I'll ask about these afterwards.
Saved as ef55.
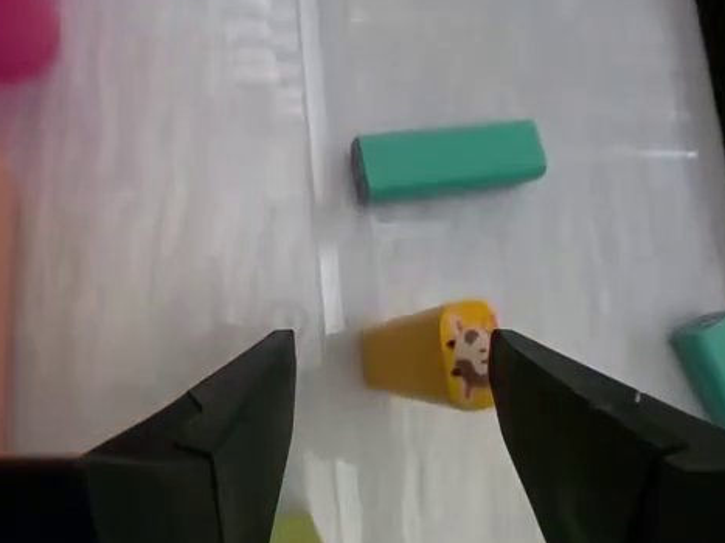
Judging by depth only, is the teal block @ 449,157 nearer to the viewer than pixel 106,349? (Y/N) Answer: N
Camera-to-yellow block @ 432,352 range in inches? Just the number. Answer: 5.1
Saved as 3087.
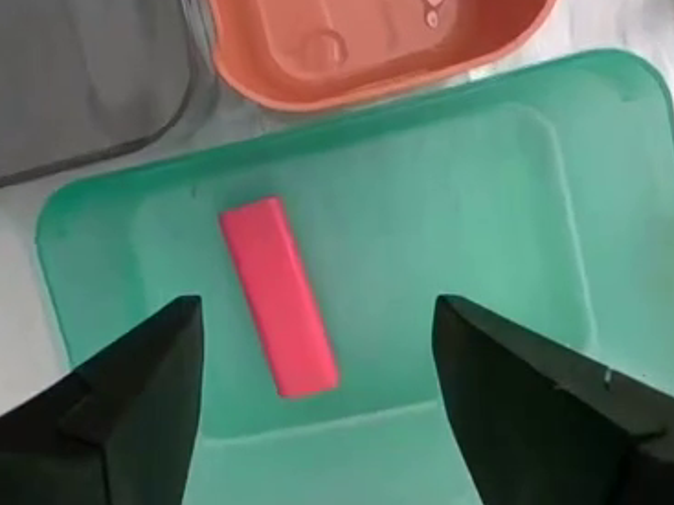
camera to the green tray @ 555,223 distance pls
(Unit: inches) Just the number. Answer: 9.7
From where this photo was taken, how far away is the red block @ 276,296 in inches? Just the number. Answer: 9.1
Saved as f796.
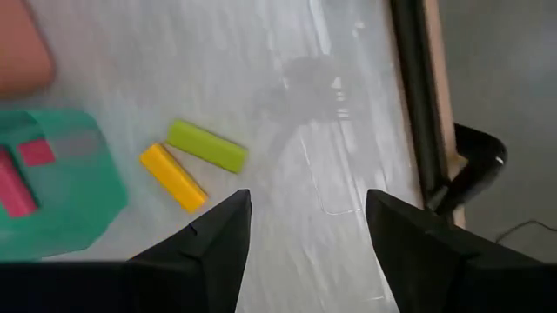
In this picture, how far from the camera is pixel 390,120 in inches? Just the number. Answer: 10.6
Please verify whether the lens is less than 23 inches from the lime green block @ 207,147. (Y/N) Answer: Y
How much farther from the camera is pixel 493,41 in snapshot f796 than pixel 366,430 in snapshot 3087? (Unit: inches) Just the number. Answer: 27.7
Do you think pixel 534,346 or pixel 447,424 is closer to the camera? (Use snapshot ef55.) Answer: pixel 534,346
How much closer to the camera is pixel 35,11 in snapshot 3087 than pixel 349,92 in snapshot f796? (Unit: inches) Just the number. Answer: 1.5
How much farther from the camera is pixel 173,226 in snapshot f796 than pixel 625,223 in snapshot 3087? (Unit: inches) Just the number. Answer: 2.6
